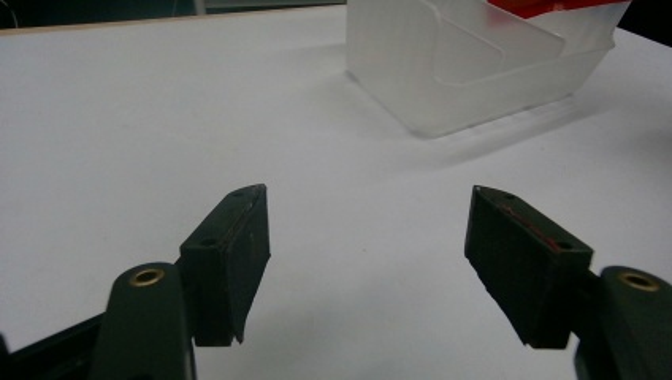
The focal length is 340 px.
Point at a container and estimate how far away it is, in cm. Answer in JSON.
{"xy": [458, 62], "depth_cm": 28.0}
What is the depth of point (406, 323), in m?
0.163
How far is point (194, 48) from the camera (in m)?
0.333
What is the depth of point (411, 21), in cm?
22.5
